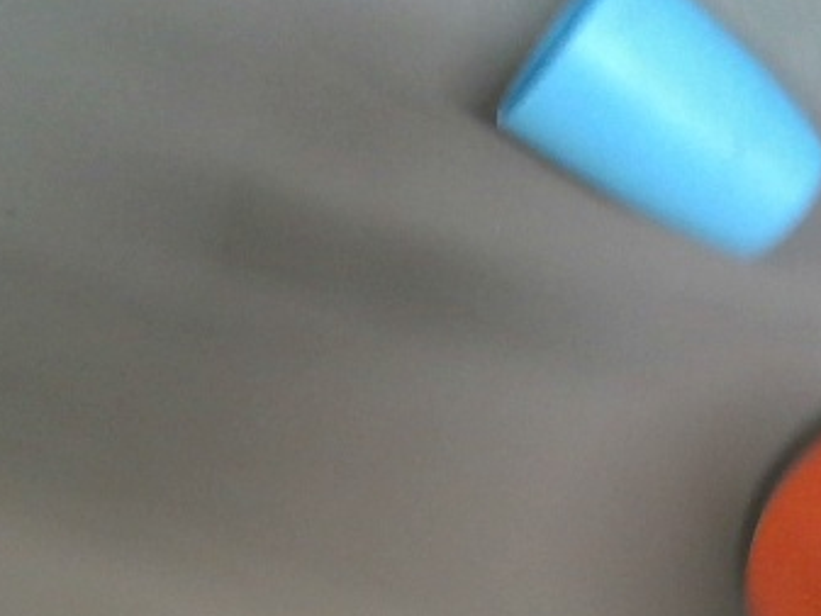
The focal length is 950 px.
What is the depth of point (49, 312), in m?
0.44
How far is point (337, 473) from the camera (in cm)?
44.5
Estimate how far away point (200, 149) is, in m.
0.40
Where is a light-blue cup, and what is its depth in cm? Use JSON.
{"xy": [637, 93], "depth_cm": 31.2}
